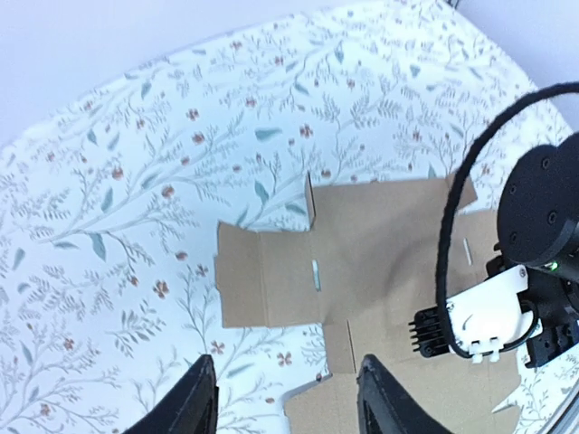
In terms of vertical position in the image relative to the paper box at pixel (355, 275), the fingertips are further down.
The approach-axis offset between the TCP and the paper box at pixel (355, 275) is 0.178 meters.
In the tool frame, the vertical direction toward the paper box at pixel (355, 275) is down.
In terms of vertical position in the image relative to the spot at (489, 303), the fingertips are further down.
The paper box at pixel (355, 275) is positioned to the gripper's right.
